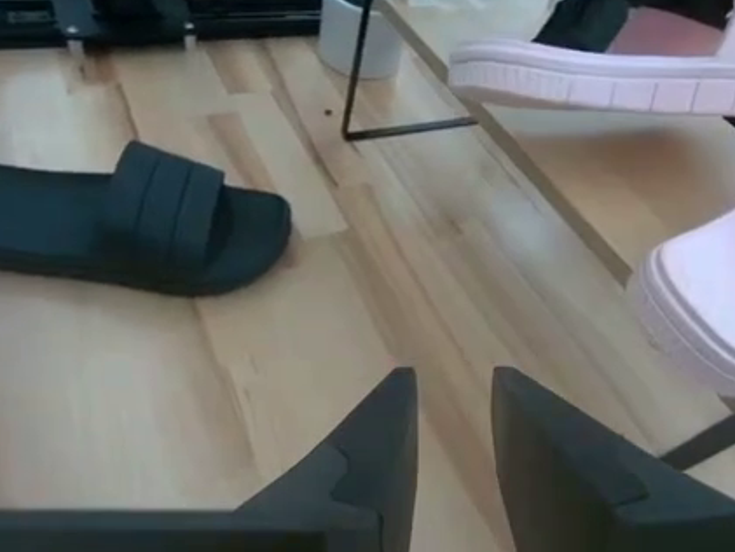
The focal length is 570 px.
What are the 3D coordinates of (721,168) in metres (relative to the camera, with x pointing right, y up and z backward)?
(0.234, 0.071, -0.357)

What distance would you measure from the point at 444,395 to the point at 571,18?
0.242 metres

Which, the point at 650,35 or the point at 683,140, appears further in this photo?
the point at 683,140

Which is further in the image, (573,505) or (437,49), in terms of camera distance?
(437,49)

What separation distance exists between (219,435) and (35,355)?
0.409 ft

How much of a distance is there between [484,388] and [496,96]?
19.8 cm

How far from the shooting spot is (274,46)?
0.644 m

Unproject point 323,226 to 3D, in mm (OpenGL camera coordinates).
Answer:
(-35, 41, -472)

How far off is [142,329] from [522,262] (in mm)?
303

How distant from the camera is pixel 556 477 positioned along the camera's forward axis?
0.072m

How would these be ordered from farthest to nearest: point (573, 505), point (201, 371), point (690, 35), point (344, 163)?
point (344, 163), point (201, 371), point (690, 35), point (573, 505)

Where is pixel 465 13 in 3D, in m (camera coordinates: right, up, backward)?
(0.076, 0.203, -0.436)

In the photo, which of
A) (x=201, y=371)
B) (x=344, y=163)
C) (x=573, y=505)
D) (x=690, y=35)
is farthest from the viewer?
(x=344, y=163)

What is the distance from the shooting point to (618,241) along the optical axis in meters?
0.288

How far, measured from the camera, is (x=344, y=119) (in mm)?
542

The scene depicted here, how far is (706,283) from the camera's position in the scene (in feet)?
0.766

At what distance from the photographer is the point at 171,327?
0.387 metres

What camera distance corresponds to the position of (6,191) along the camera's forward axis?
0.401 metres

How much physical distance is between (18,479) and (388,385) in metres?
0.300

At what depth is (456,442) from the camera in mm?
362

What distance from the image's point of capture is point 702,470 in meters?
0.375

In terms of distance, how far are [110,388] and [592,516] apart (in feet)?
1.129

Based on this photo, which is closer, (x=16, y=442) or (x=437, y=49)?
(x=16, y=442)
